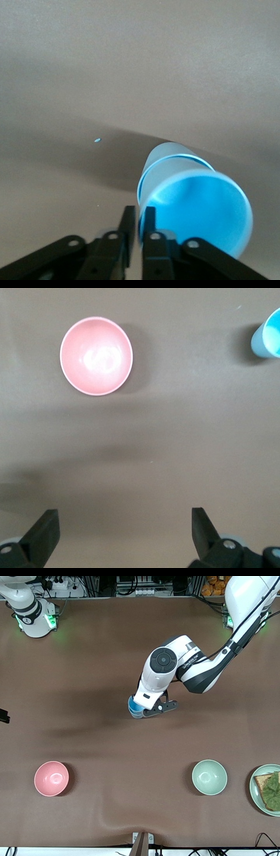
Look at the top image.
The point at (206, 110) is how far from the camera? [centimetres] -> 26.2 centimeters
Is it the case that the point at (214, 199) is closer to the camera than the point at (206, 19)? Write 1 for yes and 0 for no. -> 1
Measure how far the point at (214, 199) and the held cup at (199, 213) are from each other. [centimetres] -> 1.9 centimeters
Estimate the distance from the camera to the held cup at (199, 213). [centimetres] -> 20.1 centimeters
Can you estimate how far the point at (244, 150) is from the outer cup at (160, 158)? [centimetres] -> 12.8 centimeters
For the point at (20, 85) and the outer cup at (160, 158), whose distance to the camera is larger? -> The point at (20, 85)
At what distance from the camera does the point at (223, 10) appear? [centimetres] -> 23.4 centimeters
